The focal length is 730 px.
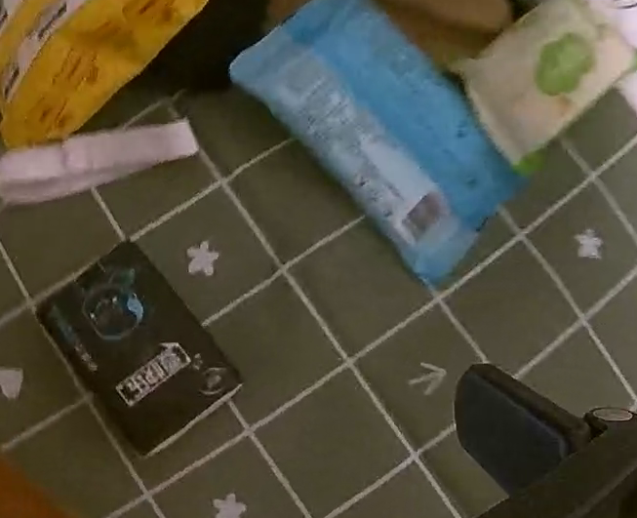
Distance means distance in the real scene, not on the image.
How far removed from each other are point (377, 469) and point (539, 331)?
3.51 inches

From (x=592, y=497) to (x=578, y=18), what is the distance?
0.290m

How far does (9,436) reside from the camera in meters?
0.272

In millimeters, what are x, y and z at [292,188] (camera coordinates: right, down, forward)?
(-11, -29, 307)

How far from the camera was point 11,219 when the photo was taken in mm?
294

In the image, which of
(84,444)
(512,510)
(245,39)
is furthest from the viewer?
(245,39)

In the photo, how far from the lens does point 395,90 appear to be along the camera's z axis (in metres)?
0.302

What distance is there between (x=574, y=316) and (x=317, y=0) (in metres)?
0.174

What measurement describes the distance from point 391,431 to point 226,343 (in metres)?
0.074

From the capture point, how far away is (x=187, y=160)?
0.307 meters

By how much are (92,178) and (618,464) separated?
0.257 metres

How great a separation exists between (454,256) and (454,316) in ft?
0.083

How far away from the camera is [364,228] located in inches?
12.01

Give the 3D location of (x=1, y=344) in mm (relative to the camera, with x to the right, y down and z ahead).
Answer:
(-129, 37, 281)

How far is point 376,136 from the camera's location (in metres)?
0.296

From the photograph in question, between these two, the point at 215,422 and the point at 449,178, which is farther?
the point at 449,178

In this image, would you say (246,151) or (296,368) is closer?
(296,368)

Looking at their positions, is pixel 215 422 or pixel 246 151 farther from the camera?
pixel 246 151

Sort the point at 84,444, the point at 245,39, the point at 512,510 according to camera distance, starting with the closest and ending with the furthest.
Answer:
the point at 512,510 → the point at 84,444 → the point at 245,39

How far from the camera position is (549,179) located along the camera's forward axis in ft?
1.044

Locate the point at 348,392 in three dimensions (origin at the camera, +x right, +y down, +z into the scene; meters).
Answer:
(0.013, 0.053, 0.288)

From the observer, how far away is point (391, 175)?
296mm

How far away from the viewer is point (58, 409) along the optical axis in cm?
27.7
